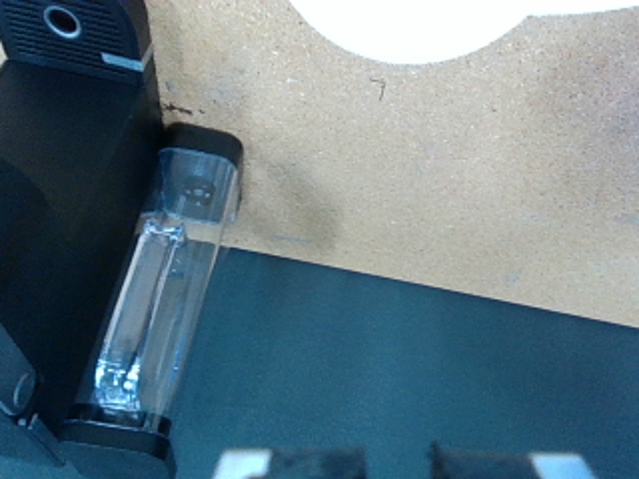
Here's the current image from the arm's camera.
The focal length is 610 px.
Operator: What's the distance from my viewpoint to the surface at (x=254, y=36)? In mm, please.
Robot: 494 millimeters
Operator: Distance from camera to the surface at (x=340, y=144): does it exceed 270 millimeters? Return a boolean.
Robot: true
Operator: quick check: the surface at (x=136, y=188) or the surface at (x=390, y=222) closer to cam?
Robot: the surface at (x=136, y=188)
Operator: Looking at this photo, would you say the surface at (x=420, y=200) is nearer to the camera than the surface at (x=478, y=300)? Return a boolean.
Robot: true
